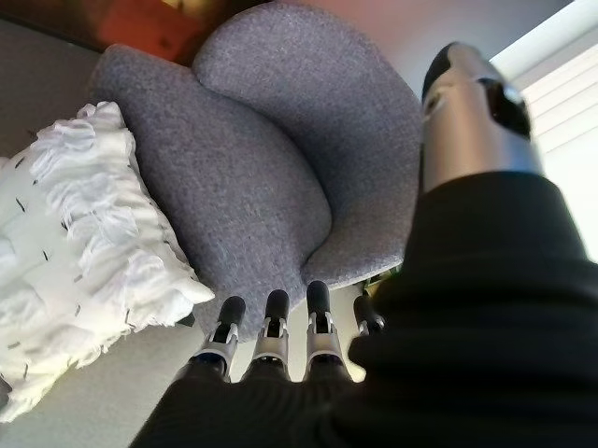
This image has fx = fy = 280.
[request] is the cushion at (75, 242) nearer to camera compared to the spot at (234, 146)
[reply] Yes.
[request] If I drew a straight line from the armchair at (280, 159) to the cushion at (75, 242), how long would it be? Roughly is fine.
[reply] Approximately 51 cm.
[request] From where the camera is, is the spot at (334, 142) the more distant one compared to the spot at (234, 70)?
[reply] Yes.
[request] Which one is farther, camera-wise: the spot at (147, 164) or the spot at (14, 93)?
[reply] The spot at (14, 93).
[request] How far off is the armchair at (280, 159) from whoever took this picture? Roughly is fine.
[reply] Approximately 77 cm.
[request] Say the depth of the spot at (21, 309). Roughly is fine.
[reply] Approximately 39 cm.
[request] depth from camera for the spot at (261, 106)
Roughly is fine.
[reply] Approximately 81 cm.
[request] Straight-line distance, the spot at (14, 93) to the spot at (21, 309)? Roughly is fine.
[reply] Approximately 66 cm.
